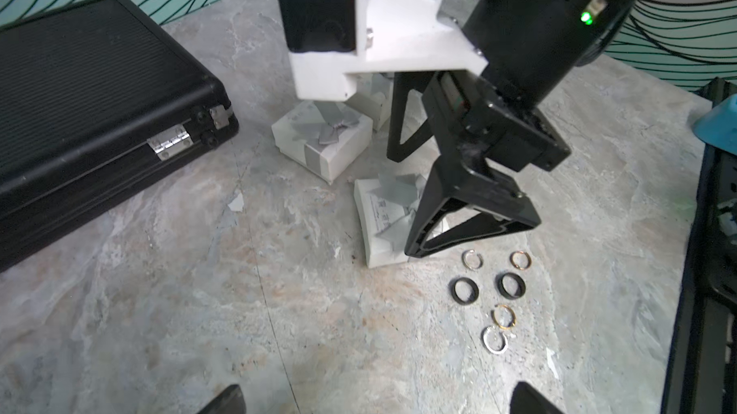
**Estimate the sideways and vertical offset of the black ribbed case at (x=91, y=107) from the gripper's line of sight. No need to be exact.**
10 in to the left and 3 in up, roughly.

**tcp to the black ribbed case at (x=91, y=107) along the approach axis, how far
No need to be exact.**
Still 8 in.

